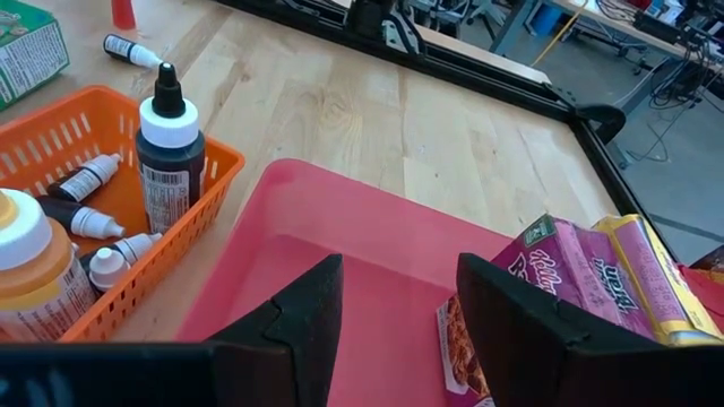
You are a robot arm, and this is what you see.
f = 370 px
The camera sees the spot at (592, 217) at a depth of 44 cm.
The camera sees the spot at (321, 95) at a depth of 42 cm.
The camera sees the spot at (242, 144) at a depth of 33 cm.
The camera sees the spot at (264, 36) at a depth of 47 cm.
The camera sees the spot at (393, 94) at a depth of 48 cm.
